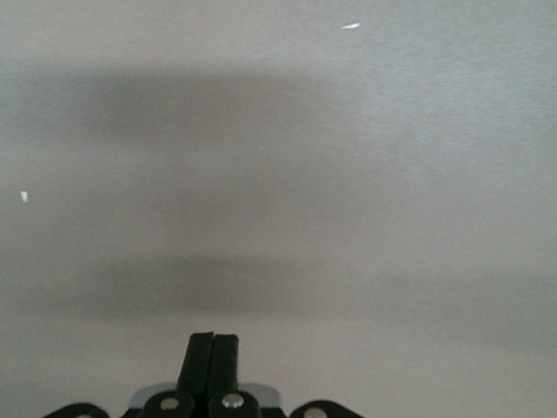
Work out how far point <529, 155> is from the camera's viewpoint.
21.9 cm
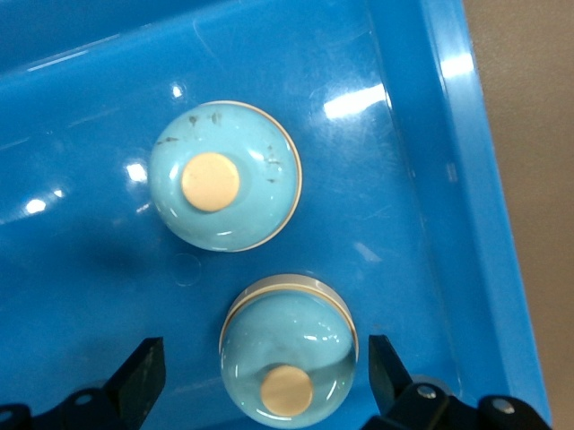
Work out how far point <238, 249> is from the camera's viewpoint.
14.0 cm
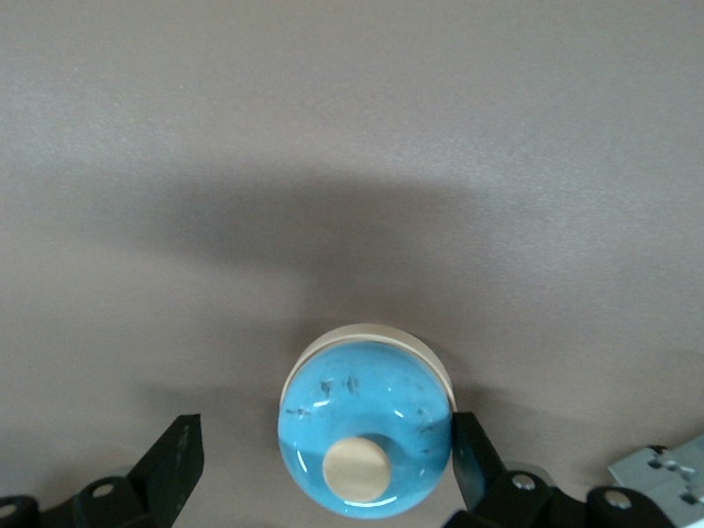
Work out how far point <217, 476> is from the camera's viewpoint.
17.3 cm
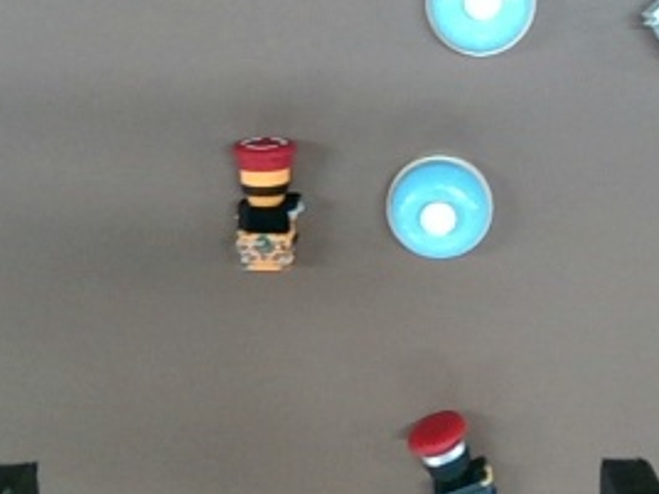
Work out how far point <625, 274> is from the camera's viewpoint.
58.3 cm
